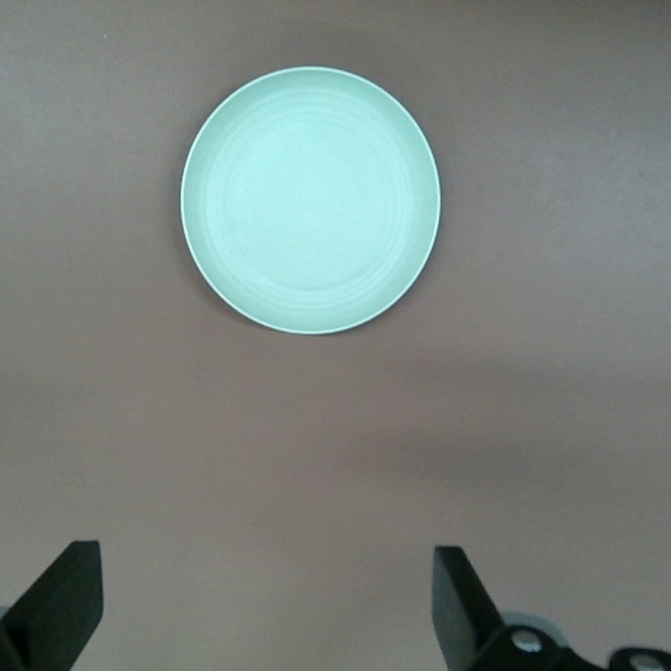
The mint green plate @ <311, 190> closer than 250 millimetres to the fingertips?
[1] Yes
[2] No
2
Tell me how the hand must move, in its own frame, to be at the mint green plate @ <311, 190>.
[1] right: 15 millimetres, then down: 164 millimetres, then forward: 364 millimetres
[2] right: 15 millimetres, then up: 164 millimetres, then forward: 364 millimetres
2
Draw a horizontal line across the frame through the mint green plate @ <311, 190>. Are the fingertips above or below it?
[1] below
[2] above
1
